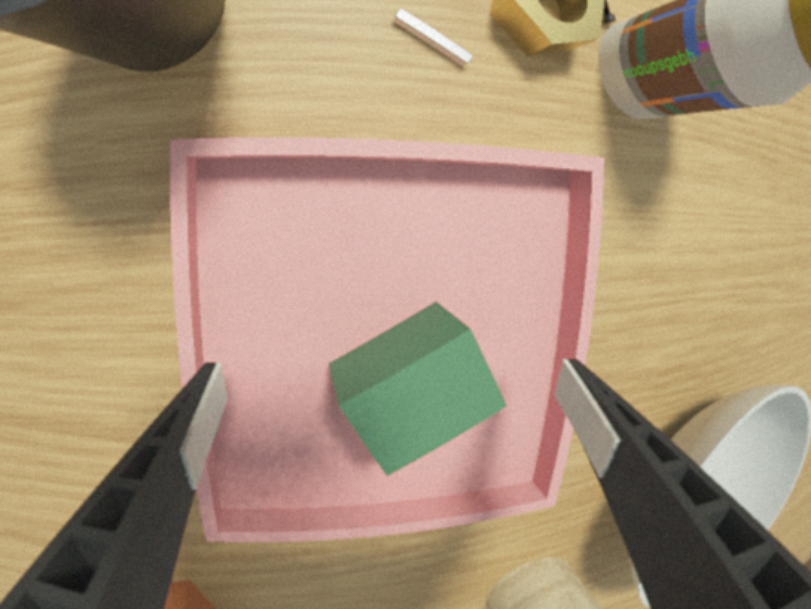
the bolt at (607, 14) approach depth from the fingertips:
77 mm
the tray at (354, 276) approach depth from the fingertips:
40 mm
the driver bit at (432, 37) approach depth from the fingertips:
60 mm
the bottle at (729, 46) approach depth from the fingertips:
5 mm
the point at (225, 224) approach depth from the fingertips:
38 mm
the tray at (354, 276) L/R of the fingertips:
left
